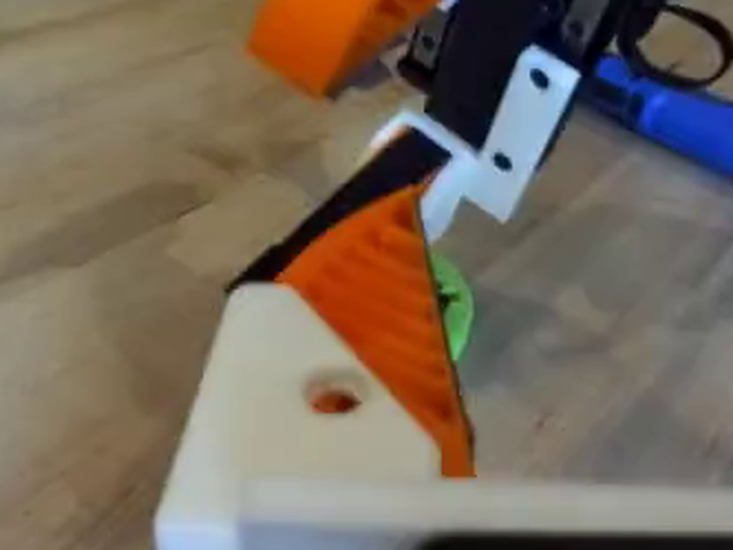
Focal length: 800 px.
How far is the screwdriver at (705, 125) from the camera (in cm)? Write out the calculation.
Physical size ≈ 4.4 cm
Edges: (691, 160), (717, 96)
Apparent size = √((717 - 691)² + (160 - 96)²) = 69 px
Depth = focal length × physical size / apparent size = 800 × 4.4 / 69 = 51.0 cm
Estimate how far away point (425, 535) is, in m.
0.080
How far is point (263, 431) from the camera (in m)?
0.094
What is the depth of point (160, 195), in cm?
43.1
